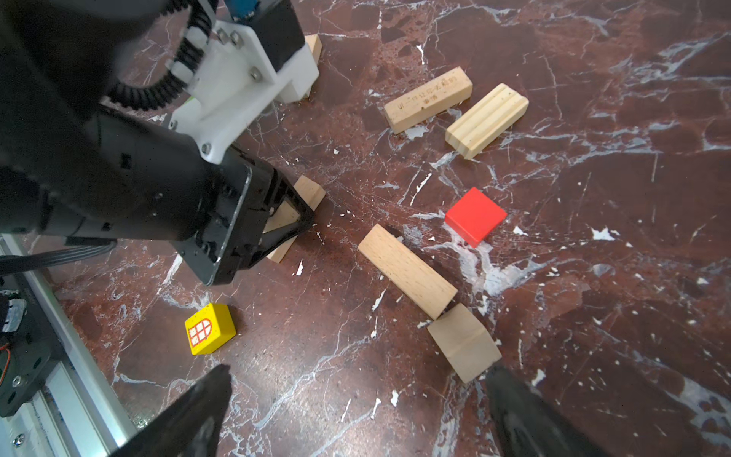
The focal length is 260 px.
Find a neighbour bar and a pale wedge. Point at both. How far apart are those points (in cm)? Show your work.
Neighbour bar: pixel (407, 270), depth: about 18.8 cm
Pale wedge: pixel (463, 342), depth: about 16.0 cm
Difference across the image: about 4.7 cm
Depth difference = 18.8 - 16.0 = 2.8 cm
Straight-line distance = sqrt(difference across the image^2 + depth difference^2) = sqrt(4.7^2 + 2.8^2) = 5.5 cm
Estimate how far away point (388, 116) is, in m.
0.239
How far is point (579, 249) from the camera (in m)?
0.176
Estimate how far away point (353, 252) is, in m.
0.220
